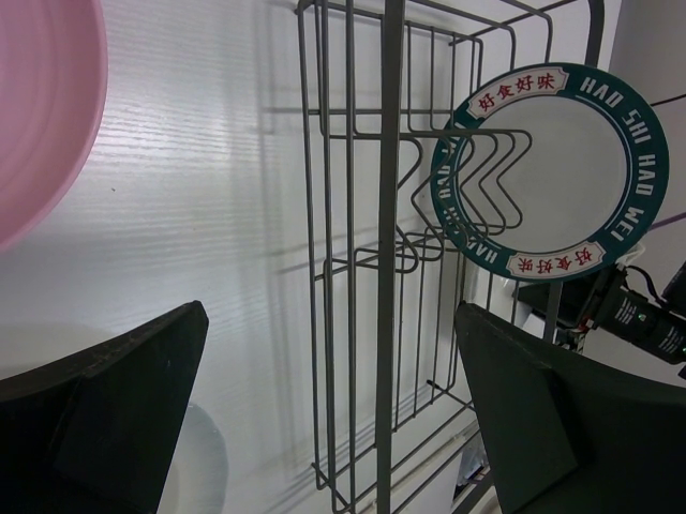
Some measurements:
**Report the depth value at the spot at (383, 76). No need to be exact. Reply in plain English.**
Looking through the camera, the spot at (383, 76) is about 7 inches away.

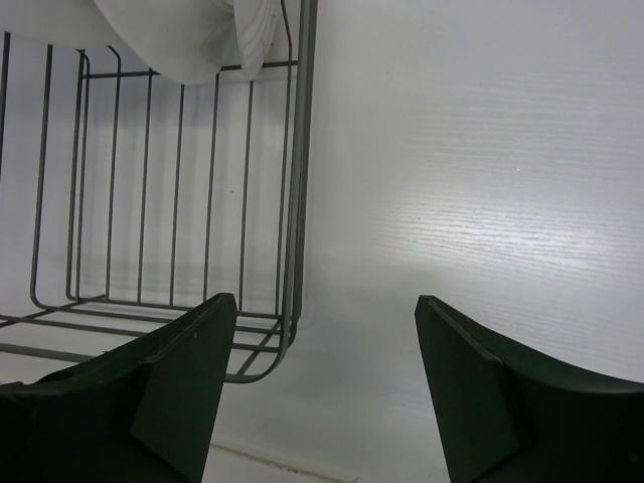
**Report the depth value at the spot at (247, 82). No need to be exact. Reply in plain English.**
Looking through the camera, the spot at (247, 82) is about 13 inches away.

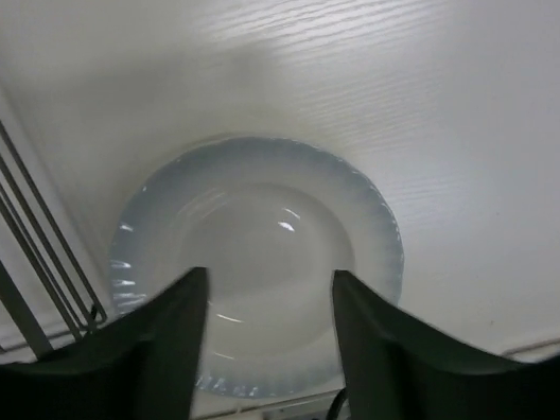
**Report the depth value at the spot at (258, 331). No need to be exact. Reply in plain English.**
Looking through the camera, the spot at (258, 331) is about 12 inches away.

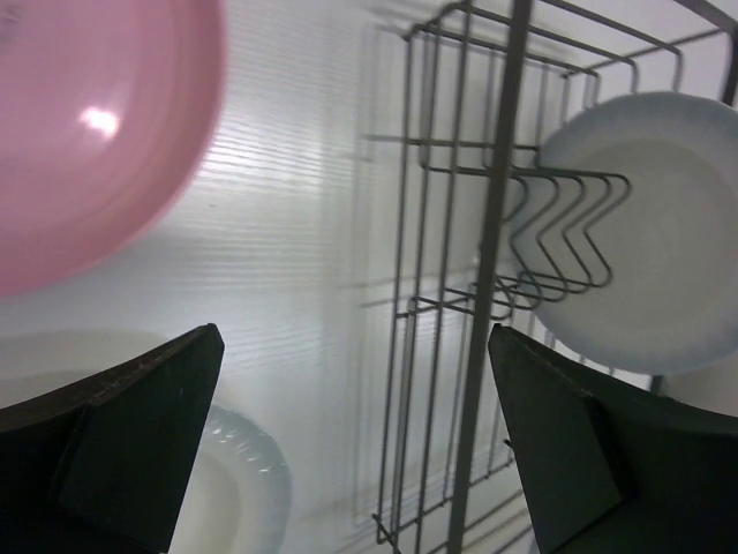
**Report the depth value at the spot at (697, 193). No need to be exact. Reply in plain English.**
Looking through the camera, the spot at (697, 193) is about 11 inches away.

